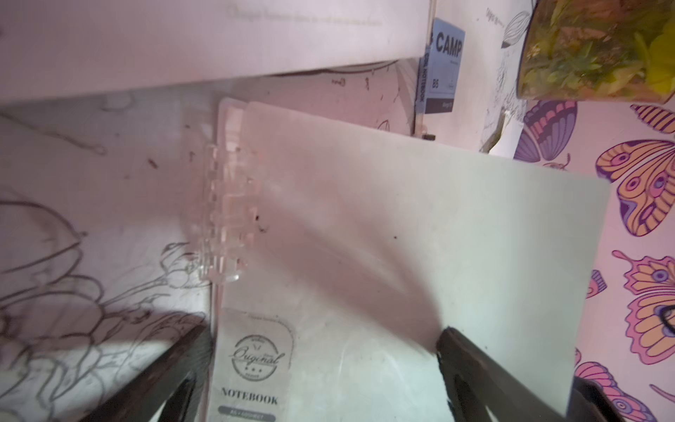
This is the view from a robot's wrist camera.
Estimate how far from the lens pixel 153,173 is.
Approx. 7.1 centimeters
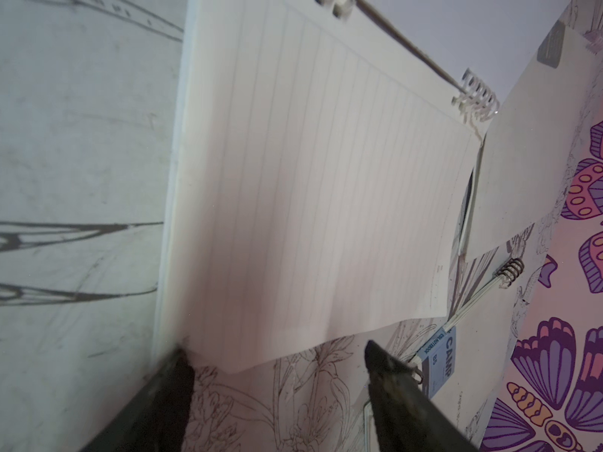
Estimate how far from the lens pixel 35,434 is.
Approx. 7.4 centimeters
